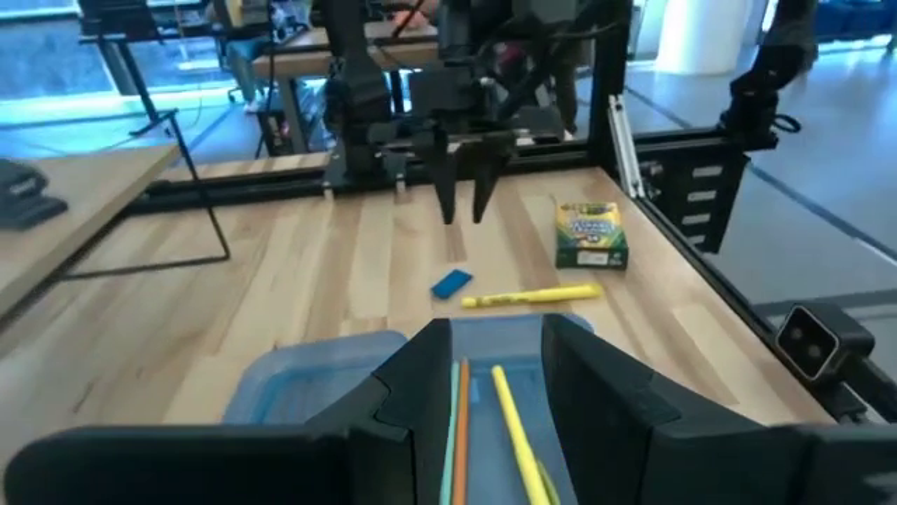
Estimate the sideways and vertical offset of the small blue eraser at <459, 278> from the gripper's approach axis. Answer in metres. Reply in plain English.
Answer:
Move the gripper 0.005 metres left and 0.131 metres down.
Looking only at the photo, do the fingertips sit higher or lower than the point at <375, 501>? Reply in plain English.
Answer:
In the photo, the fingertips appear higher than the point at <375, 501>.
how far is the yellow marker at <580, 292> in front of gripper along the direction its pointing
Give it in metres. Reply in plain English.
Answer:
0.309 metres or so.
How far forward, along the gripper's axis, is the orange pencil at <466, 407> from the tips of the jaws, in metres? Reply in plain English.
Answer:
Looks like 0.190 metres.
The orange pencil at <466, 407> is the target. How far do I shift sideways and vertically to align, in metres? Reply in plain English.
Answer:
Shift it 0.001 metres left and 0.171 metres down.
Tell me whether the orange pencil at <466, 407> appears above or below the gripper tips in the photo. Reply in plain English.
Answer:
The orange pencil at <466, 407> appears below the gripper tips in the photo.
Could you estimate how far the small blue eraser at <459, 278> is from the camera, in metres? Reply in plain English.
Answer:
Close to 0.484 metres.
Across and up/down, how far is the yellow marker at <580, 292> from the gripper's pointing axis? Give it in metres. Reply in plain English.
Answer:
The alignment correction needed for the yellow marker at <580, 292> in the gripper frame is 0.114 metres right and 0.128 metres down.
